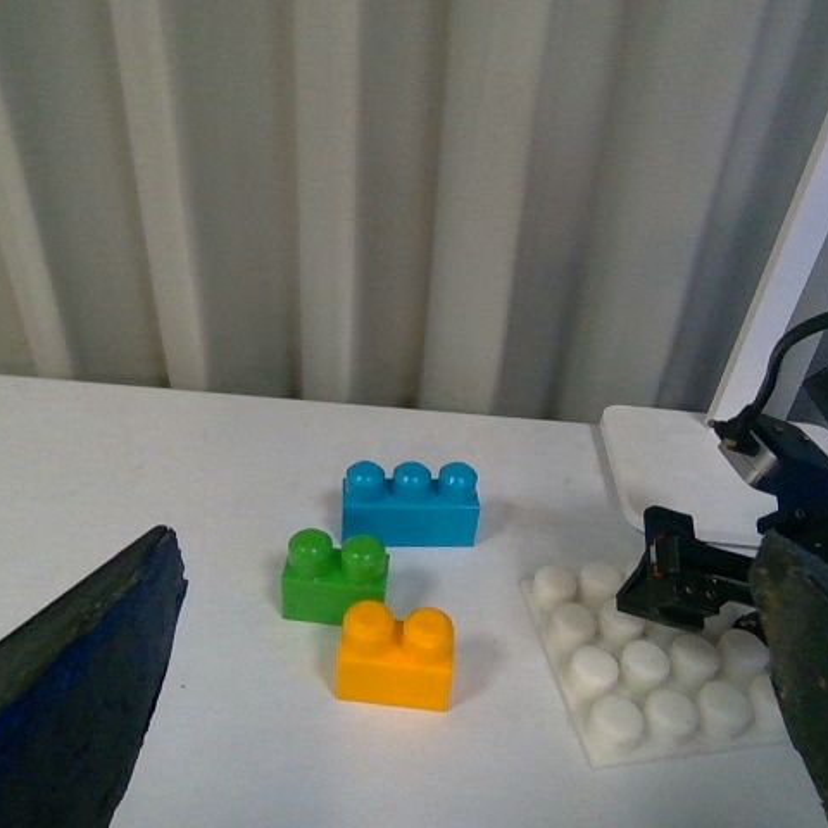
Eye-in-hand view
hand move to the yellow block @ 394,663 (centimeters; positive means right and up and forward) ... [-0.9, -22.7, 17.9]
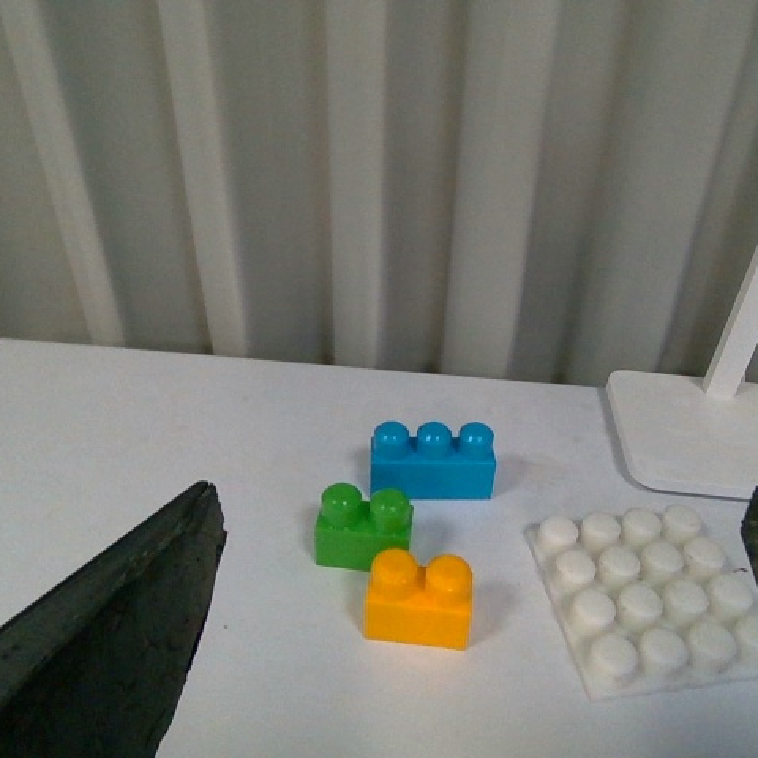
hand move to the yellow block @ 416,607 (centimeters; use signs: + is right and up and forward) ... [-0.9, -22.8, 18.0]
